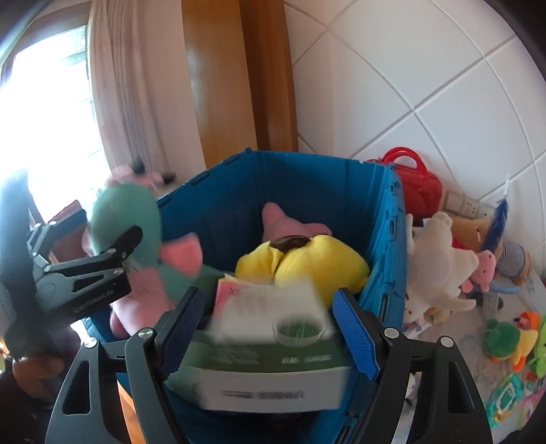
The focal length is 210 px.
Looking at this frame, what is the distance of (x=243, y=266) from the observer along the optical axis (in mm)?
314

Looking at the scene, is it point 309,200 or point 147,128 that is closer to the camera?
point 309,200

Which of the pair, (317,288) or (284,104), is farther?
(284,104)

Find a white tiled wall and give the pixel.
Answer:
(426, 68)

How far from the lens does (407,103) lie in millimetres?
487

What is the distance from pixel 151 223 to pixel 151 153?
4.248 feet

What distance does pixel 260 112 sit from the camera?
26.59 inches

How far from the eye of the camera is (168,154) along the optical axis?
1252 mm

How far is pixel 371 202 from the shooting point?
483 millimetres

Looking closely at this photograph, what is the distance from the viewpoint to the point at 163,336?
0.234ft

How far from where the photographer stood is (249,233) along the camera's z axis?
2.001 feet

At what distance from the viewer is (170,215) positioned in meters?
0.375

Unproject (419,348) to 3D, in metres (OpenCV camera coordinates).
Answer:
(0.065, 0.050, 0.063)

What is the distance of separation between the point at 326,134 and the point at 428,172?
0.399 metres

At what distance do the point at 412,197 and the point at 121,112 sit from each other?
55.00 inches

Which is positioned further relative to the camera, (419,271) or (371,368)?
(419,271)

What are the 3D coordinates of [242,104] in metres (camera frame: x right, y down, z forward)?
(-0.093, -0.457, 0.640)

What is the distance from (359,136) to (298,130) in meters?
0.242
